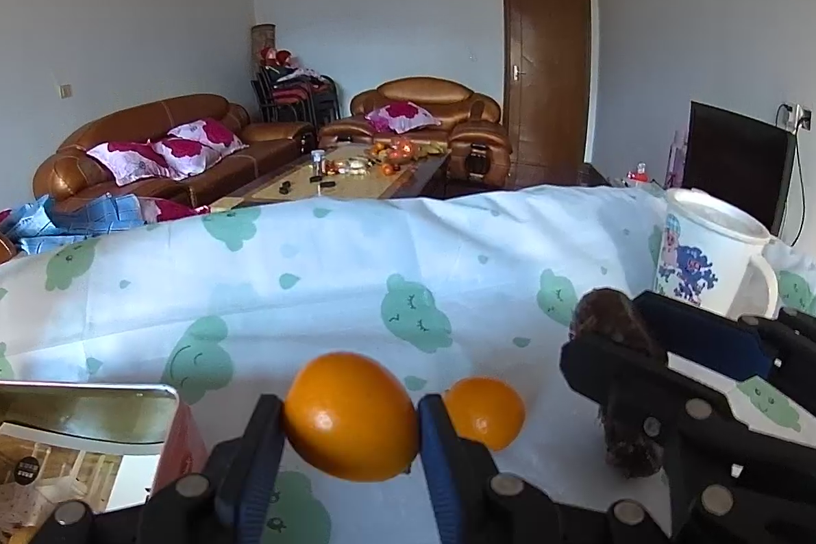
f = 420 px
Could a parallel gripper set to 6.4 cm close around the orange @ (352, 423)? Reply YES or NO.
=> YES.
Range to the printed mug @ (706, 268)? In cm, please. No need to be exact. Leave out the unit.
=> 22
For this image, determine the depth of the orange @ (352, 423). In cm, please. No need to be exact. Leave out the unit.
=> 10
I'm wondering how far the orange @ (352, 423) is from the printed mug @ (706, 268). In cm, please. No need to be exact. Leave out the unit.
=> 28
